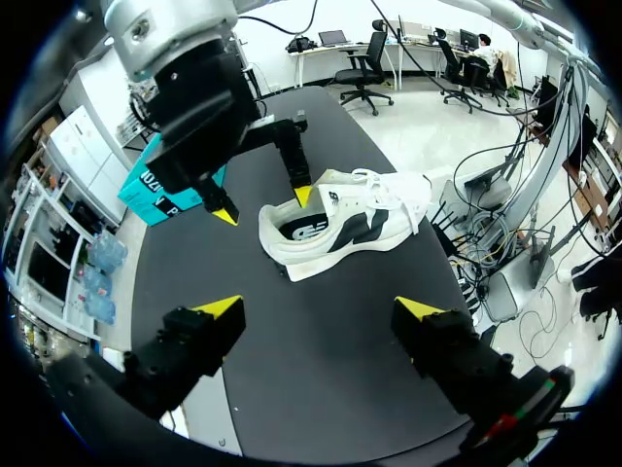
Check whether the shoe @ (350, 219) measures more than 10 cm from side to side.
yep
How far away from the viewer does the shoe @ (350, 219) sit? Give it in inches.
roughly 10 in
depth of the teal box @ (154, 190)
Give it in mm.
roughly 381 mm
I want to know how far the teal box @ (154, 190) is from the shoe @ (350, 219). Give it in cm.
roughly 46 cm
